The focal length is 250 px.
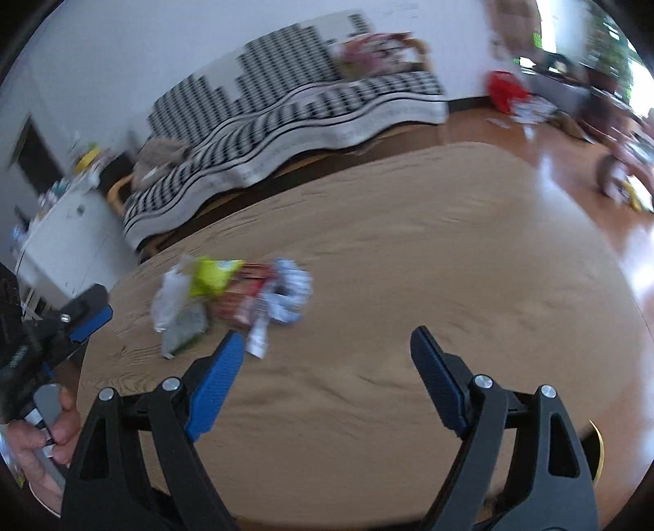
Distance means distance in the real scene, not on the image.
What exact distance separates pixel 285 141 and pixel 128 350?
2.778ft

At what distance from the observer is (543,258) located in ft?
0.736

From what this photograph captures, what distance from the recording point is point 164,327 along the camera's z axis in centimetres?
34.6

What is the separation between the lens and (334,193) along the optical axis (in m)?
0.439

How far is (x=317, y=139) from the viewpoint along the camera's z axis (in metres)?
0.863

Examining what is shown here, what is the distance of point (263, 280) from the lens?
1.079 feet

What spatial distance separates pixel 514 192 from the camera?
0.984ft

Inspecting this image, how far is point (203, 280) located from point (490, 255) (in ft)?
1.287

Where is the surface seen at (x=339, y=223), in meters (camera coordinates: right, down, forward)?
(0.019, -0.070, 0.384)

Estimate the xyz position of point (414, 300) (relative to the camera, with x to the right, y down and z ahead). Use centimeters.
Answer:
(9.6, 3.5, 26.4)

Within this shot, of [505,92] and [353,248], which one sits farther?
[505,92]

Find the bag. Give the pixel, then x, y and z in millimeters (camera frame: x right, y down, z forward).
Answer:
(172, 296), at (-247, 45, 344)

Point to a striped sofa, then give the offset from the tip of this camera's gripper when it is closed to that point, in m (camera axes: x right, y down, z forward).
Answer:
(286,98), offset (-0.219, -0.943, 0.978)

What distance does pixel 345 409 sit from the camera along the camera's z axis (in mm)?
216

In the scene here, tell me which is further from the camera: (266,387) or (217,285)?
(217,285)

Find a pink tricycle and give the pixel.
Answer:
(626, 163)

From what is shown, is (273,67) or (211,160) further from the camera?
(273,67)

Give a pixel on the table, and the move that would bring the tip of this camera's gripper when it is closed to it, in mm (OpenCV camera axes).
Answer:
(409, 286), offset (92, -16, 147)

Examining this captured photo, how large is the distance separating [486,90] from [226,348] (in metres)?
2.337

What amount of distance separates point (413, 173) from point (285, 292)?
0.300 metres

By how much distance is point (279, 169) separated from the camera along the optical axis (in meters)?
0.921
